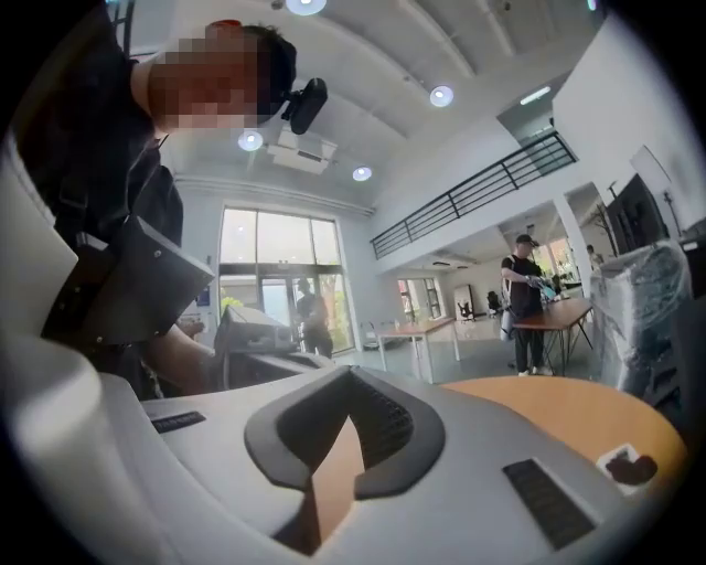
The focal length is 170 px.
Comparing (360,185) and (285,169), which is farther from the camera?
(360,185)

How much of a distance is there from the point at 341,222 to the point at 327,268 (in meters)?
1.862

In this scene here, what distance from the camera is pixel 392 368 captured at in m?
3.089

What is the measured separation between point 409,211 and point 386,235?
49.07 inches

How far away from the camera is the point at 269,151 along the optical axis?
136.18 inches

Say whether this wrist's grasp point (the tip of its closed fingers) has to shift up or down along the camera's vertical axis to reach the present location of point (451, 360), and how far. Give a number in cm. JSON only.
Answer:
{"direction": "down", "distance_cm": 150.2}

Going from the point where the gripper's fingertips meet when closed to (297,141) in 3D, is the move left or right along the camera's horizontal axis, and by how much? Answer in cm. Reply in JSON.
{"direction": "left", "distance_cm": 136.2}

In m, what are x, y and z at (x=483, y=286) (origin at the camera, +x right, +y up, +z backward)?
(6.031, -0.351, -6.520)

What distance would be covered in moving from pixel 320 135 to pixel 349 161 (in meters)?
1.666

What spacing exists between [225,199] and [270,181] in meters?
1.418

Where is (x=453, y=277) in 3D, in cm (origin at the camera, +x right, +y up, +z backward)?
(510.2, 6.3, -766.1)

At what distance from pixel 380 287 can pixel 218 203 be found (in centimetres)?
587.7

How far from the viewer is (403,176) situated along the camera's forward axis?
16.787 ft

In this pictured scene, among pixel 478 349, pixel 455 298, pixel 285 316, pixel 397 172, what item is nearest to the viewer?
pixel 478 349

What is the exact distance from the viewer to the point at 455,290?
7515 millimetres

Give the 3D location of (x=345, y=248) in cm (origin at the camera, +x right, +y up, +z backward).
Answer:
(-25.2, 104.9, -574.8)

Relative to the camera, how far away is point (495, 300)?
19.902 feet

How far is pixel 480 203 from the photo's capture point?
3.349 metres

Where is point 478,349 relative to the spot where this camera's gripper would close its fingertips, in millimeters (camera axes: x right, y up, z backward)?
(2611, -1415, -2721)

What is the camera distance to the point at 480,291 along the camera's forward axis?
663.7 centimetres

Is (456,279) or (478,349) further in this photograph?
(456,279)

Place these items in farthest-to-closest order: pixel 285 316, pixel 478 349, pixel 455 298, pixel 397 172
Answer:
pixel 455 298, pixel 397 172, pixel 285 316, pixel 478 349

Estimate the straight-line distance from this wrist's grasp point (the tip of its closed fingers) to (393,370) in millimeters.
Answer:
3428

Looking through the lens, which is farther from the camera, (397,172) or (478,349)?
(397,172)

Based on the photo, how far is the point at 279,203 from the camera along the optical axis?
4.668m

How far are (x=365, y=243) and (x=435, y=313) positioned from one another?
4958 mm

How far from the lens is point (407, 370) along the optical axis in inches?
110.76
